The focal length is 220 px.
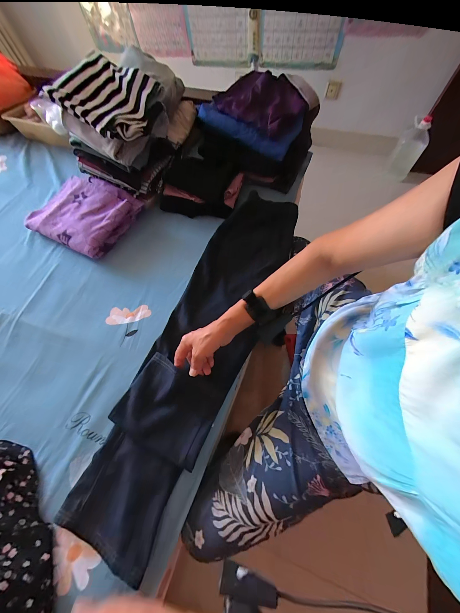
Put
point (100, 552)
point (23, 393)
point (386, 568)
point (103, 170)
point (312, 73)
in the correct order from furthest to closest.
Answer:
point (312, 73) > point (386, 568) > point (103, 170) > point (23, 393) > point (100, 552)

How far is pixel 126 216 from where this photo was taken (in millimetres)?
658

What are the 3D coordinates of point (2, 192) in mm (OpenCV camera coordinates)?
(-825, -413, 798)

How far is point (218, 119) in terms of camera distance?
0.60 meters

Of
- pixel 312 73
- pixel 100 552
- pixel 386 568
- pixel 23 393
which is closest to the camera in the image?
pixel 100 552

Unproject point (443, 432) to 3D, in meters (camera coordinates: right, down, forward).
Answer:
(0.173, 0.102, 0.178)

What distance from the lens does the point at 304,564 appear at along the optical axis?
0.74 meters

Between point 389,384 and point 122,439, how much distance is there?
469mm

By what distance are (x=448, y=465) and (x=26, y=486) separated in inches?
24.72

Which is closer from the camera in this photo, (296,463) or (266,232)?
(296,463)

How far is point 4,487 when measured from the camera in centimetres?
39.1

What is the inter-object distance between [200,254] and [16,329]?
19.91 inches

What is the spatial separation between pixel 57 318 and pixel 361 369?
0.68m

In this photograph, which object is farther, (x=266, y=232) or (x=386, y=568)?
(x=386, y=568)

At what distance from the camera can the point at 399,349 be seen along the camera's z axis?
23.5cm

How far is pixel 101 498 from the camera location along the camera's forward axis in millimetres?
395

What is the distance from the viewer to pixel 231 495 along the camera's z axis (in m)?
0.41

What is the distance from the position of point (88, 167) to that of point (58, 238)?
0.24 meters

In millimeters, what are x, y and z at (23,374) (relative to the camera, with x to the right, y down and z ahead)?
(-474, 155, 504)

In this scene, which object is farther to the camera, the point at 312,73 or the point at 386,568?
the point at 312,73

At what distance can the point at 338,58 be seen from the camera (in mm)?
1345

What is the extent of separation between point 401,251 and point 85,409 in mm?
624

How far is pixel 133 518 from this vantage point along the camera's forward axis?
1.255 ft
